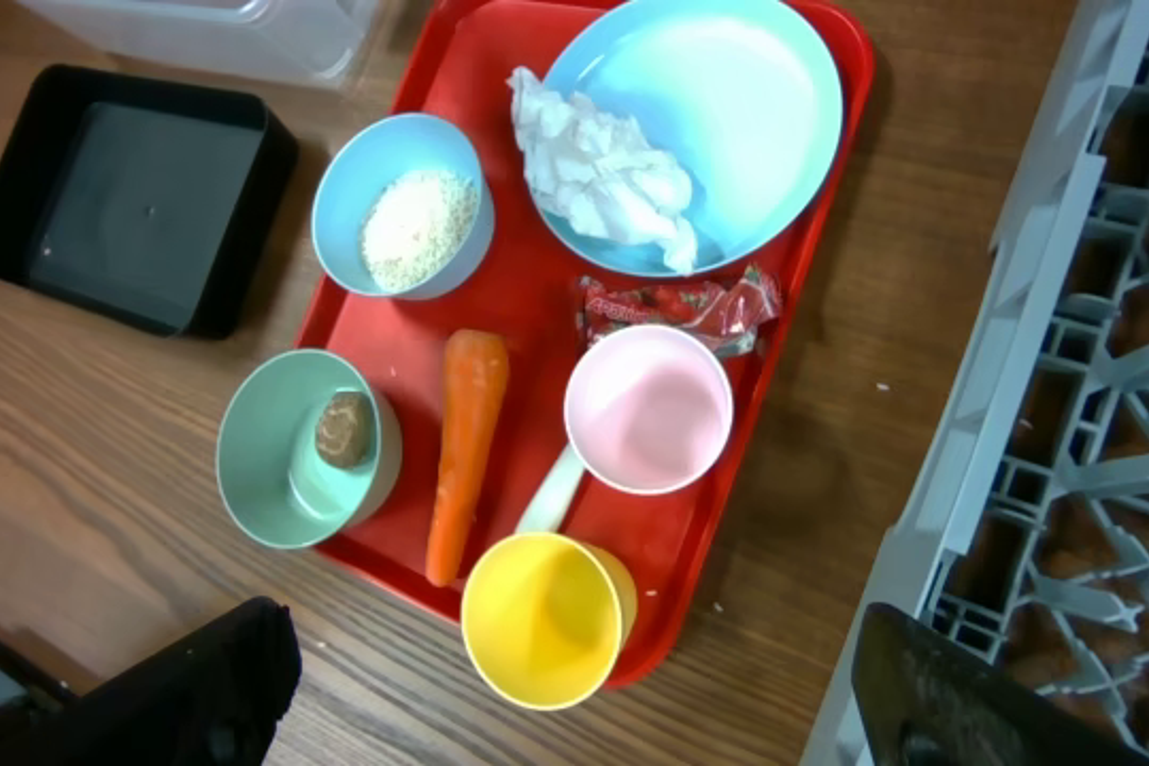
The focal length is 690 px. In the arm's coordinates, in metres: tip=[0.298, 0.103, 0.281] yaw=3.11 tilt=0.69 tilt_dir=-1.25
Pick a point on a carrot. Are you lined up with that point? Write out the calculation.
Carrot: pixel (477, 358)
Going straight down, the gripper lands at: (720, 556)
Gap right in the picture ≈ -0.127 m
Gap up in the picture ≈ 0.108 m
Picture right, in the arm's axes = (cos(yaw), sin(yaw)) = (cos(3.11), sin(3.11)) = (-1.000, 0.032)
Picture up, in the arm's axes = (-sin(yaw), cos(yaw)) = (-0.032, -1.000)
Move = gap right × picture right + gap up × picture up = -0.127 × (-1.000, 0.032) + 0.108 × (-0.032, -1.000) = (0.124, -0.112) m
New position = tip + move = (0.298, 0.103) + (0.124, -0.112) = (0.422, -0.009) m
Length of the move = √(0.124² + (-0.112)²) = 0.167 m
Lined up (within 0.02 m)? 0.167 ≥ 0.02, so no
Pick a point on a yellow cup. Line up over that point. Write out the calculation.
Yellow cup: pixel (547, 598)
Going straight down, the gripper lands at: (720, 556)
Gap right in the picture ≈ -0.091 m
Gap up in the picture ≈ -0.023 m
Picture right, in the arm's axes = (cos(yaw), sin(yaw)) = (cos(3.11), sin(3.11)) = (-1.000, 0.032)
Picture up, in the arm's axes = (-sin(yaw), cos(yaw)) = (-0.032, -1.000)
Move = gap right × picture right + gap up × picture up = -0.091 × (-1.000, 0.032) + (-0.023) × (-0.032, -1.000) = (0.092, 0.020) m
New position = tip + move = (0.298, 0.103) + (0.092, 0.020) = (0.390, 0.123) m
Length of the move = √(0.092² + 0.020²) = 0.094 m
Lined up already (within 0.02 m)? 0.094 ≥ 0.02, so no
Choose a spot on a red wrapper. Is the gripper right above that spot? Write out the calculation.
Red wrapper: pixel (713, 311)
Going straight down, the gripper lands at: (720, 556)
Gap right in the picture ≈ 0.004 m
Gap up in the picture ≈ 0.127 m
Picture right, in the arm's axes = (cos(yaw), sin(yaw)) = (cos(3.11), sin(3.11)) = (-1.000, 0.032)
Picture up, in the arm's axes = (-sin(yaw), cos(yaw)) = (-0.032, -1.000)
Move = gap right × picture right + gap up × picture up = 0.004 × (-1.000, 0.032) + 0.127 × (-0.032, -1.000) = (-0.008, -0.127) m
New position = tip + move = (0.298, 0.103) + (-0.008, -0.127) = (0.290, -0.024) m
Length of the move = √((-0.008)² + (-0.127)²) = 0.127 m
Lined up (within 0.02 m)? 0.127 ≥ 0.02, so no
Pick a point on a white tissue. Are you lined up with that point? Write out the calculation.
White tissue: pixel (613, 184)
Going straight down, the gripper lands at: (720, 556)
Gap right in the picture ≈ -0.050 m
Gap up in the picture ≈ 0.209 m
Picture right, in the arm's axes = (cos(yaw), sin(yaw)) = (cos(3.11), sin(3.11)) = (-1.000, 0.032)
Picture up, in the arm's axes = (-sin(yaw), cos(yaw)) = (-0.032, -1.000)
Move = gap right × picture right + gap up × picture up = -0.050 × (-1.000, 0.032) + 0.209 × (-0.032, -1.000) = (0.043, -0.211) m
New position = tip + move = (0.298, 0.103) + (0.043, -0.211) = (0.341, -0.108) m
Length of the move = √(0.043² + (-0.211)²) = 0.215 m
Lined up (within 0.02 m)? 0.215 ≥ 0.02, so no
